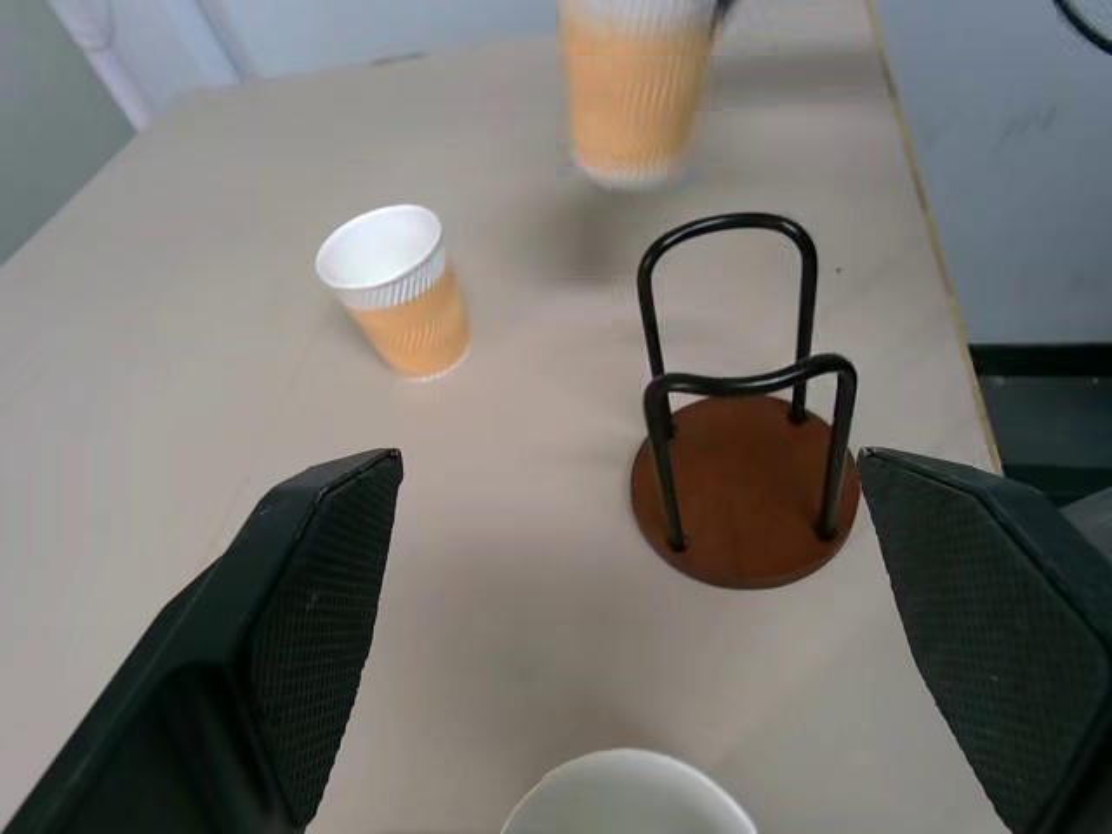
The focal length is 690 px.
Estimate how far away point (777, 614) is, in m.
0.286
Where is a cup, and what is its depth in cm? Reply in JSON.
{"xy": [384, 264], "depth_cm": 39.1}
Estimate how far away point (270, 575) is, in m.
0.065
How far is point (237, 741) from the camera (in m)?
0.060
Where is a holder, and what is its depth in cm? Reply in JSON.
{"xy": [761, 529], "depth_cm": 30.0}
